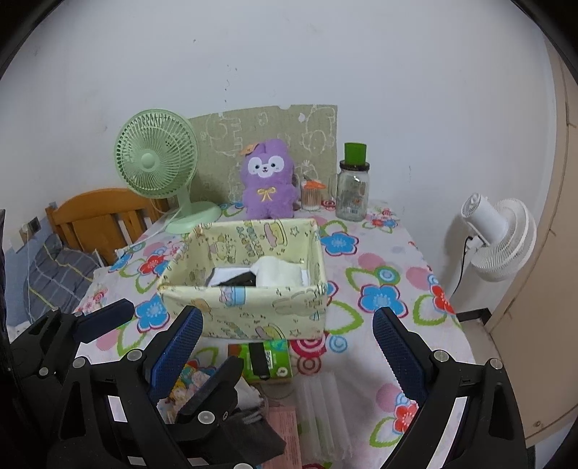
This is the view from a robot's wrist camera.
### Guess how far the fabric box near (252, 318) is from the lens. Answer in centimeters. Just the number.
23.8

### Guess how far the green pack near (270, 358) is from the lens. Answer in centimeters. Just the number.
22.6

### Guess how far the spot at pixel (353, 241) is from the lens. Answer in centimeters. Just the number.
45.4

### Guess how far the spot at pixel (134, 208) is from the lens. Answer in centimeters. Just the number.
66.1

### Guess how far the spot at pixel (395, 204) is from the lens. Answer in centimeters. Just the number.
63.3

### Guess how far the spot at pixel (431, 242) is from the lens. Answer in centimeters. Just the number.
69.5

